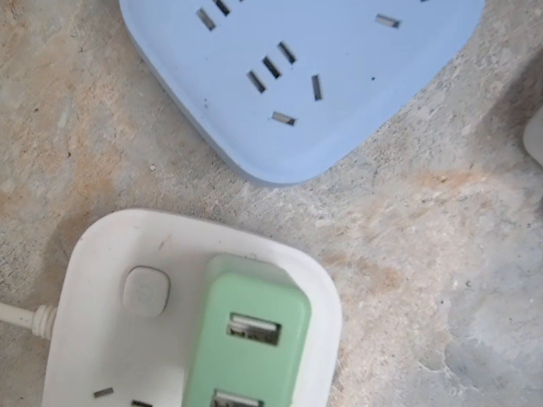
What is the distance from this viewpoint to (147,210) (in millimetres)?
148

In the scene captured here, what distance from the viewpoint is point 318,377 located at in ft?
0.528

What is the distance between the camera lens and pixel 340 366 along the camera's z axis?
18.6 centimetres

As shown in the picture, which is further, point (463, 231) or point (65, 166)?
point (463, 231)

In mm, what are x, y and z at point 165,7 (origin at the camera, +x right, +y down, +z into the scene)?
(-36, -59, 149)

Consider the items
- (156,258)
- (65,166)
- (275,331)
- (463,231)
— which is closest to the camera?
(275,331)

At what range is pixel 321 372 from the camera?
0.162 meters

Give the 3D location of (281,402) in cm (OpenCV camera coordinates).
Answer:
(0.2, 4.5, 10.7)

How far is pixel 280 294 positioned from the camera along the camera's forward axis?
0.108 m

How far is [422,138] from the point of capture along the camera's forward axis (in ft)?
0.626

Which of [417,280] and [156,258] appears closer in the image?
[156,258]

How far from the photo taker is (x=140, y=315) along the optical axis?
146 mm

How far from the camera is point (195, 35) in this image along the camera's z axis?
0.150m

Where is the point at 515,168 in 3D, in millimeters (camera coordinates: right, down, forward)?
(89, -11, 195)

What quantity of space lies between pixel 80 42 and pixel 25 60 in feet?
0.078

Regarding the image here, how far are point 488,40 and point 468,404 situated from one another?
131 mm

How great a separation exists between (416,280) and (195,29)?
12.2 centimetres

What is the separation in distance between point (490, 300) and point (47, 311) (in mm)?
169

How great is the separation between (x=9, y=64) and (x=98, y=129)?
0.144 feet

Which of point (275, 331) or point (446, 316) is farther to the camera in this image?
point (446, 316)

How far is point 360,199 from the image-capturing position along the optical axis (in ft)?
0.616

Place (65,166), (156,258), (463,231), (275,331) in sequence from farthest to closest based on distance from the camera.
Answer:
(463,231)
(65,166)
(156,258)
(275,331)

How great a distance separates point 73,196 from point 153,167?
35mm
